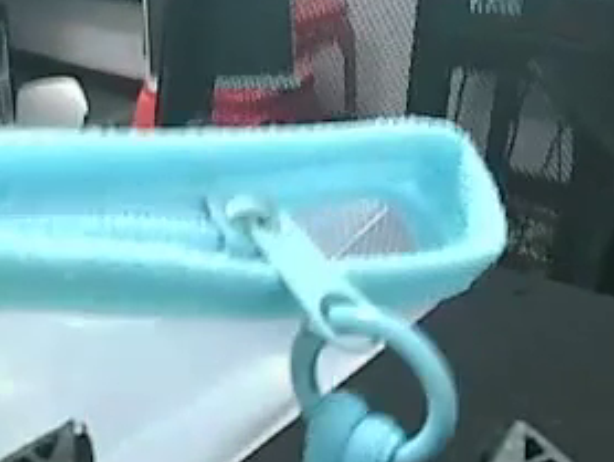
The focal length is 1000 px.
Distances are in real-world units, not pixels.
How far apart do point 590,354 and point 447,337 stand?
0.178 feet

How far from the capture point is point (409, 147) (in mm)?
158

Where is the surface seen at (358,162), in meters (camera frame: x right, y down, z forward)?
(0.008, -0.010, 0.154)

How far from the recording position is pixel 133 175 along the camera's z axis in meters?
0.134

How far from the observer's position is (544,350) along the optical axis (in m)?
0.409

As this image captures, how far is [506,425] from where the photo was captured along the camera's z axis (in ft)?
1.210

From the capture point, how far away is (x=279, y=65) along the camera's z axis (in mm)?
691

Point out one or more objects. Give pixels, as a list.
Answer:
- black mesh chair [544, 3]

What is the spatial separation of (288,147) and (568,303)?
1.036ft

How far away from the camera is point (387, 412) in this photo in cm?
37.3

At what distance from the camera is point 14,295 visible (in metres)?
0.123

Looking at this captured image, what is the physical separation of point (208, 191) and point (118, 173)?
0.54 inches

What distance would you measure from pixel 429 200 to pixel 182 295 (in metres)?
0.047

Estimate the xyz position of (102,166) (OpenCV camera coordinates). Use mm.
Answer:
(-27, -9, 131)

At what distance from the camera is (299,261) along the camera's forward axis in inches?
5.32
